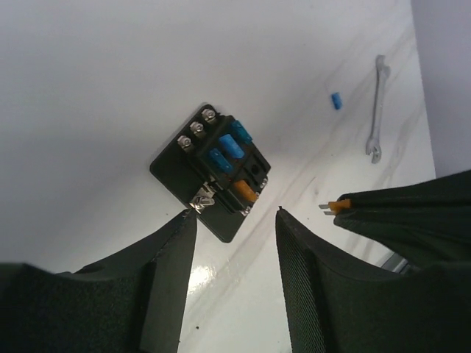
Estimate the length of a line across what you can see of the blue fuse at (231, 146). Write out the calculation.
Real span ≈ 1.9 cm
Edge pixels: (222, 136), (241, 158)
Span in the image = sqrt((241 - 222)^2 + (158 - 136)^2) = 29 px
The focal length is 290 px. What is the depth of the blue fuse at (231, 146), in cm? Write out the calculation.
Distance from the camera = focal length * real span / span in the image = 290 * 1.9 / 29 = 19.0 cm
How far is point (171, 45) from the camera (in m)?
0.19
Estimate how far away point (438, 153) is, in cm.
55.4
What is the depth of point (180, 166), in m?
0.19
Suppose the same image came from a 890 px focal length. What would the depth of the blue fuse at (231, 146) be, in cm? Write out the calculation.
Distance from the camera = focal length * real span / span in the image = 890 * 1.9 / 29 = 58.3 cm
